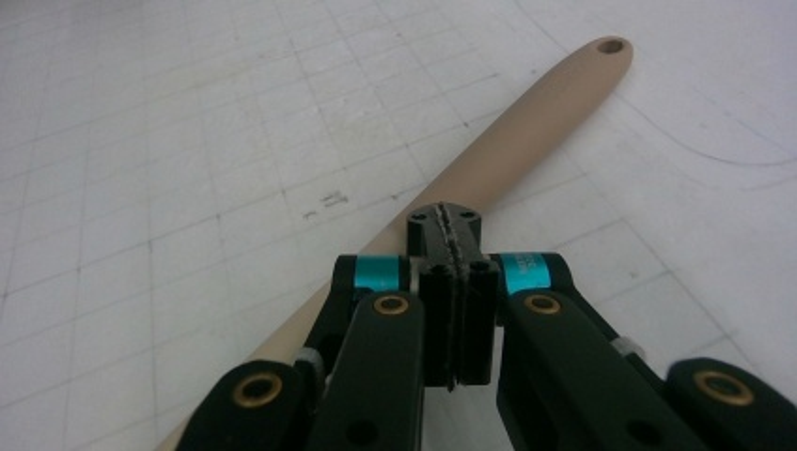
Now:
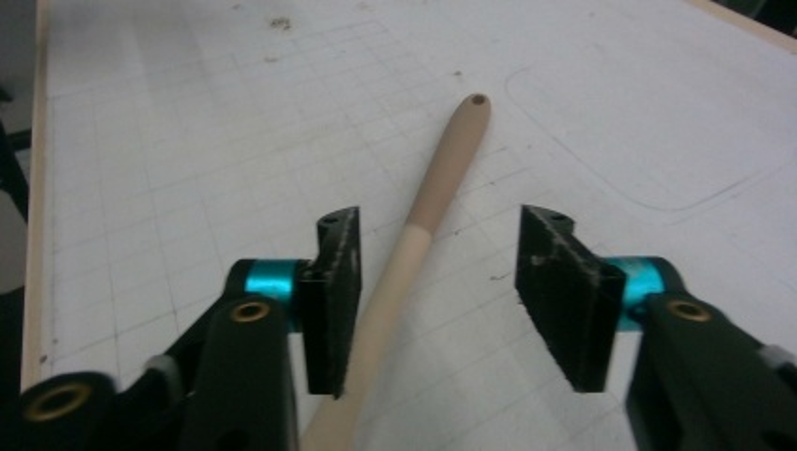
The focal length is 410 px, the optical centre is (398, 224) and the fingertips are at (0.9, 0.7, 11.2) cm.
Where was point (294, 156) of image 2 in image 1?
[211, 94]
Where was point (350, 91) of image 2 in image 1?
[304, 9]
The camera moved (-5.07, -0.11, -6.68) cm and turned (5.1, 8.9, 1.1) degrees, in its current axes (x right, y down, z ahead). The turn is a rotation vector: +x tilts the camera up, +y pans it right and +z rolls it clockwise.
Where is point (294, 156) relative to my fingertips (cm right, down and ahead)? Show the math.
In image 1: (211, 94)
Lens distortion: small
Corrected for the turn = (211, 94) rotated by (-5.1, -8.9, -1.1) degrees = (131, 128)
Parallax in x = 131 - 294 = -163 px
Pixels from centre = 131 - 398 = -267 px
Depth = (focal length * move right - pixels from centre * move ahead) / parallax = (410 * (-5.07) - (-267) * (-6.68)) / (-163) = (-2078.7 - 1783.56) / (-163) = -3862.26 / (-163) = 23.7 cm
Right of the camera = (x - centre x) * depth / focal length = (294 - 398) * 23.7 / 410 = -6.0 cm
Down from the camera = (y - centre y) * depth / focal length = (156 - 224) * 23.7 / 410 = -3.9 cm
Offset = (right, down, depth) - fingertips = (-6.0, -3.9, 23.7) - (0.9, 0.7, 11.2) = (-6.9, -4.6, 12.5) cm
Between the fingers? no
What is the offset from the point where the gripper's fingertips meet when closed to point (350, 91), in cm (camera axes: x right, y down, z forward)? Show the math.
In image 1: (304, 9)
Lens distortion: small
Corrected for the turn = (304, 9) rotated by (-5.1, -8.9, -1.1) degrees = (236, 47)
Parallax in x = 236 - 350 = -114 px
Pixels from centre = 236 - 398 = -162 px
Depth = (focal length * move right - pixels from centre * move ahead) / parallax = (410 * (-5.07) - (-162) * (-6.68)) / (-114) = (-2078.7 - 1082.16) / (-114) = -3160.86 / (-114) = 27.7 cm
Right of the camera = (x - centre x) * depth / focal length = (350 - 398) * 27.7 / 410 = -3.2 cm
Down from the camera = (y - centre y) * depth / focal length = (91 - 224) * 27.7 / 410 = -9.0 cm
Offset = (right, down, depth) - fingertips = (-3.2, -9.0, 27.7) - (0.9, 0.7, 11.2) = (-4.1, -9.7, 16.5) cm
Between the fingers? no
